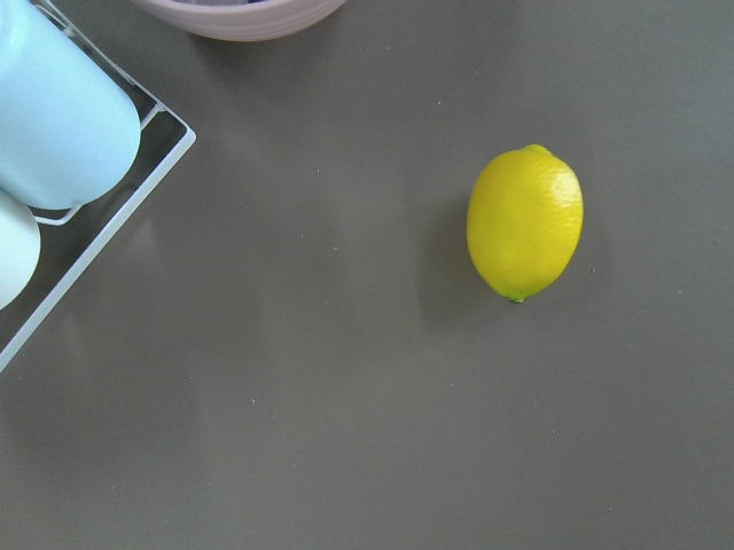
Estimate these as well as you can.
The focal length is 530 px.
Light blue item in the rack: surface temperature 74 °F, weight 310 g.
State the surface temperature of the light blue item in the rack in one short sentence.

The light blue item has a surface temperature of 74 °F.

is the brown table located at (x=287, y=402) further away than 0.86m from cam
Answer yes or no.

no

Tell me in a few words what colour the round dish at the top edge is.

Pale pink

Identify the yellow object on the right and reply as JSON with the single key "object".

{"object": "lemon"}

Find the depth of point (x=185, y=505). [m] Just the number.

0.344

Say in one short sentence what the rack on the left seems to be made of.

The rack seems to be made of metal with a white finish.

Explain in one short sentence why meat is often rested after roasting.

Resting lets the meat hold on to more of its juices when it is cut.

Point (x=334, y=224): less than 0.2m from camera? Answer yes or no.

no

